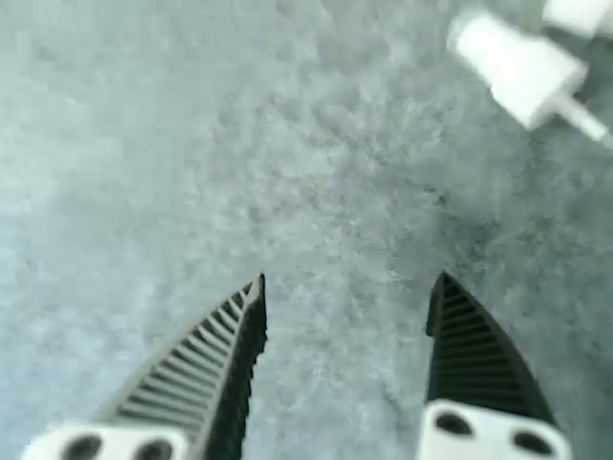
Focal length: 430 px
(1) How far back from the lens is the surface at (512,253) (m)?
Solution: ~0.148 m
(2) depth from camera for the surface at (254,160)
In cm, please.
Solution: ~19.3 cm
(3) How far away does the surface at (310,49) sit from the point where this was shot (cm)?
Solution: ~18.6 cm
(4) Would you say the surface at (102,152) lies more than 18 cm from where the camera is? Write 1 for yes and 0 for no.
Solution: 1
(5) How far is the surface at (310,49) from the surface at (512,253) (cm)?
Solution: ~11.6 cm
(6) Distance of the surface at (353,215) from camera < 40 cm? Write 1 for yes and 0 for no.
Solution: 1
